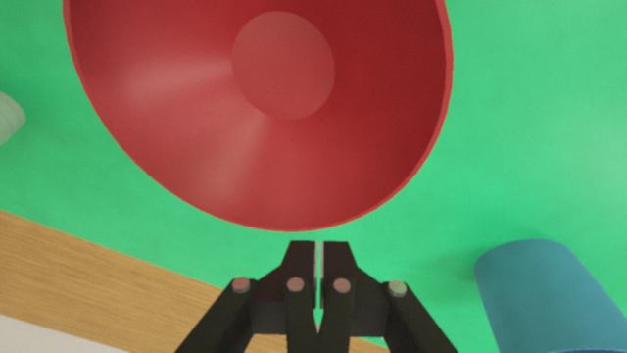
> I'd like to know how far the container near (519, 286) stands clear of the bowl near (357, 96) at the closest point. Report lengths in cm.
15.2 centimeters
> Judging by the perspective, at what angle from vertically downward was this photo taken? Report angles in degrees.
39°
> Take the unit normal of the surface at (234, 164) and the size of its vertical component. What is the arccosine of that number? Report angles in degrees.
49°
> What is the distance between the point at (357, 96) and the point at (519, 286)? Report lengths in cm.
19.6 centimeters
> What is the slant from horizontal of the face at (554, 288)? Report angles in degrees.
89°
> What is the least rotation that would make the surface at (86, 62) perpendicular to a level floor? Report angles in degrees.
25°
